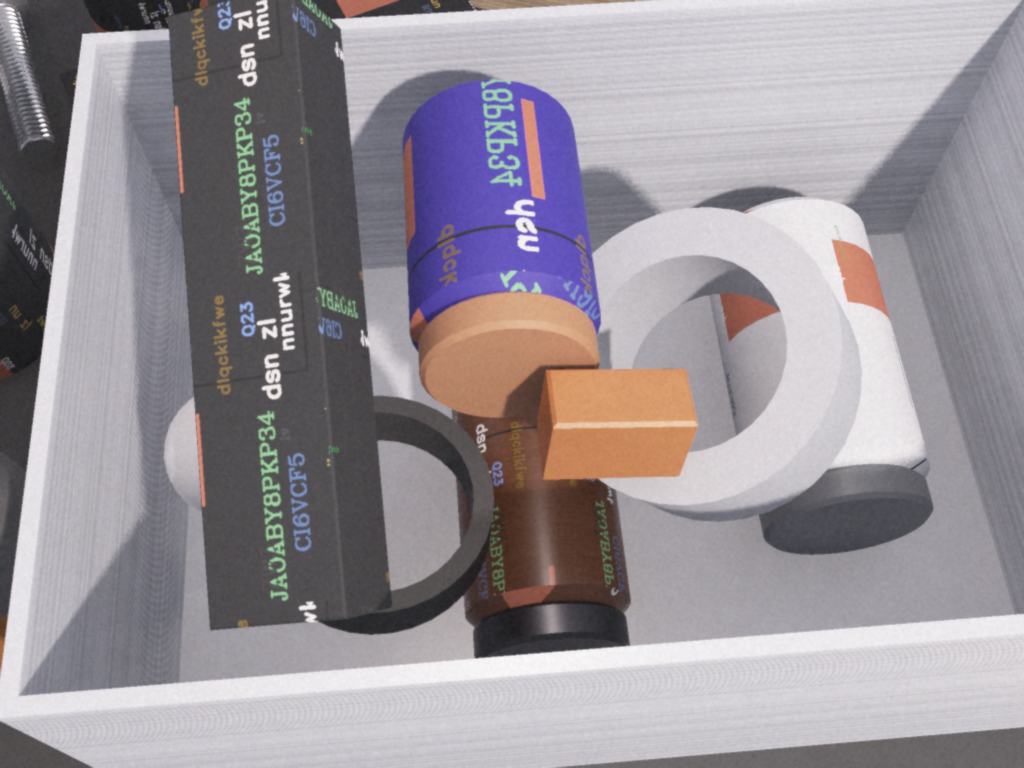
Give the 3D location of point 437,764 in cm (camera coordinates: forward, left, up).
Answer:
(44.3, 2.9, -15.0)

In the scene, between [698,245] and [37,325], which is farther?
[37,325]

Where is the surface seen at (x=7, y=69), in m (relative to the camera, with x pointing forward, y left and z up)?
(0.622, 0.279, 0.174)

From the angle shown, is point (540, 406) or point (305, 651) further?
point (305, 651)

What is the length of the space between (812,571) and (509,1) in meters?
1.265

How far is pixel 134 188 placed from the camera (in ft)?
1.548

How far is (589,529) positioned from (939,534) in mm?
179

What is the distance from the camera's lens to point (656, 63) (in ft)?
1.537

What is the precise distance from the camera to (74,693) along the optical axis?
319mm

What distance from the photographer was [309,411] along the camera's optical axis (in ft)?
1.134

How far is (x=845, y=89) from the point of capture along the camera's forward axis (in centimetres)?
49.2

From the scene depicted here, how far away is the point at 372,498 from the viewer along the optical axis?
36.7cm

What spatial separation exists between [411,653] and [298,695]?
0.174 m

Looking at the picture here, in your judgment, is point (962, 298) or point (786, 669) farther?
point (962, 298)

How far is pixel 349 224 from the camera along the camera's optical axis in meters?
0.379

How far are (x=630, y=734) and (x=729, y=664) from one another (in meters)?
0.102

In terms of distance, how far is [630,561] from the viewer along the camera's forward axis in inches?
20.15
